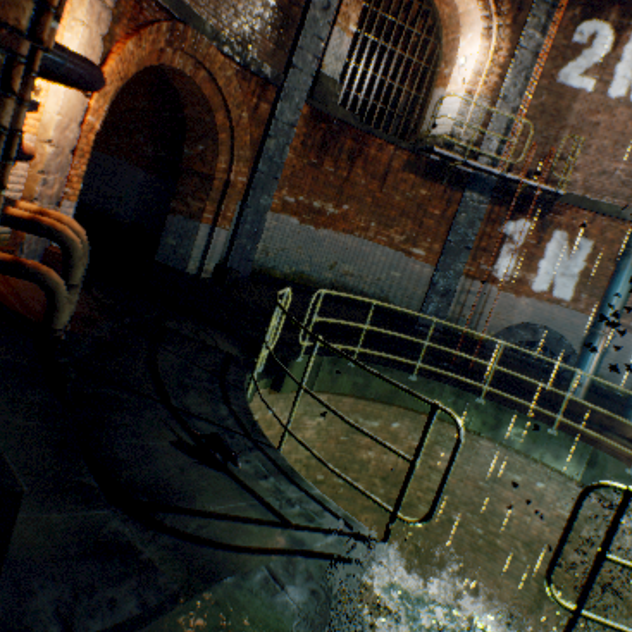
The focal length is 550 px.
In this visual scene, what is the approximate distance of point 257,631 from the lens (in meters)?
3.27

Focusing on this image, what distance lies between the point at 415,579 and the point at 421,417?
356 cm

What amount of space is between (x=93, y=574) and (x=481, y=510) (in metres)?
10.2

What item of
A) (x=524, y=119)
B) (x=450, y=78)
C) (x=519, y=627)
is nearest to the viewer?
(x=519, y=627)

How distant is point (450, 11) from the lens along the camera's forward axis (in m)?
15.1

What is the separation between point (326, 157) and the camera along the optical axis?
506 inches

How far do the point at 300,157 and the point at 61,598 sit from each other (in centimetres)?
1102

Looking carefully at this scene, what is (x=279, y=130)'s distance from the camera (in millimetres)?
11669

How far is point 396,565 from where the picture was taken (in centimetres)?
444

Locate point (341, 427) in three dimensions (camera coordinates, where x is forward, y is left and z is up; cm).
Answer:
(1141, -53, -227)

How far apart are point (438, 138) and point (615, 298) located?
572 centimetres

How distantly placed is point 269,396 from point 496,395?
204 inches

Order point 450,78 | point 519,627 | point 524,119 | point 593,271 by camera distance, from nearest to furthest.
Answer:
point 519,627
point 524,119
point 593,271
point 450,78

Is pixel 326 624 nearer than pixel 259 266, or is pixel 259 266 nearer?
pixel 326 624

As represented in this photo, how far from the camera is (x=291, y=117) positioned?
38.6 feet

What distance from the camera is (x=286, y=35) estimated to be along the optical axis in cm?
1117

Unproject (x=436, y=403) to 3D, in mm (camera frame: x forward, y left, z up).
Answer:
(4396, -953, -683)

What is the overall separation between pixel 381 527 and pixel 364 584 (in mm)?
8606

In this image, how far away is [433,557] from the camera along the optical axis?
12057 mm

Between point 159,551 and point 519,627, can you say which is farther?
point 519,627

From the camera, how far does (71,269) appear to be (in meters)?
5.91

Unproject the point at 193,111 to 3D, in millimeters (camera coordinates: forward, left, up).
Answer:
(10784, 2434, 4103)
